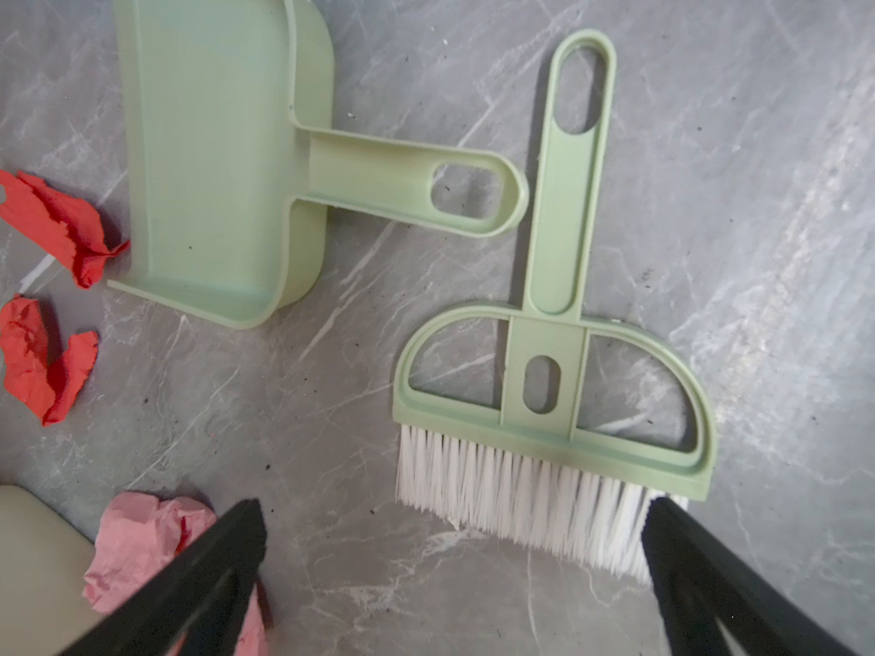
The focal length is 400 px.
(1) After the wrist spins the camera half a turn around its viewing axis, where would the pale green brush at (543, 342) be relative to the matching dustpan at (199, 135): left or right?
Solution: left
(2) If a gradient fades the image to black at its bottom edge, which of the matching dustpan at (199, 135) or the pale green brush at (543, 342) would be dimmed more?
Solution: the pale green brush
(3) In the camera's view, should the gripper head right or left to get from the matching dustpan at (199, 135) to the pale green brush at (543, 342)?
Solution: right
